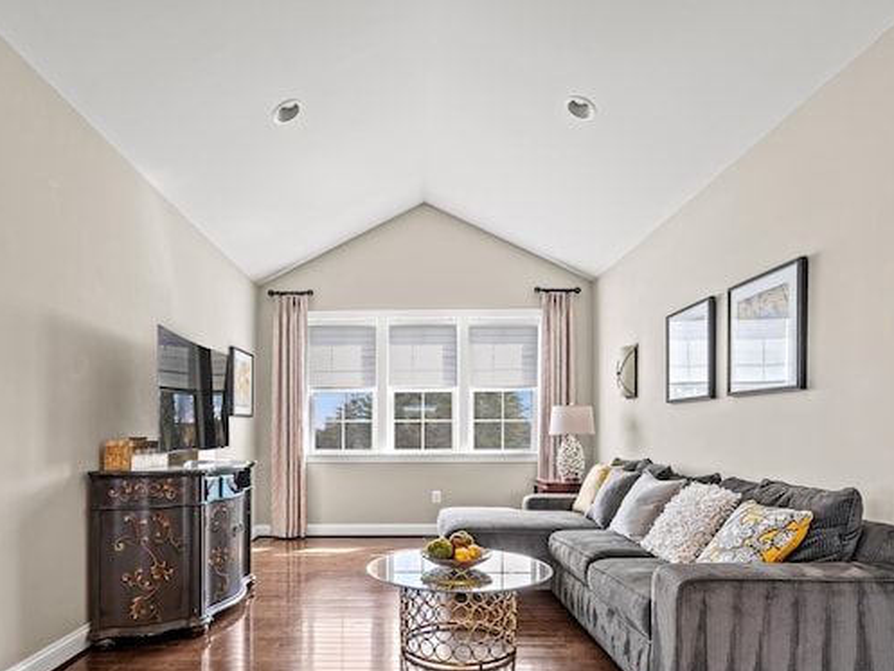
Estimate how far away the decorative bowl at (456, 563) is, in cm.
330.9
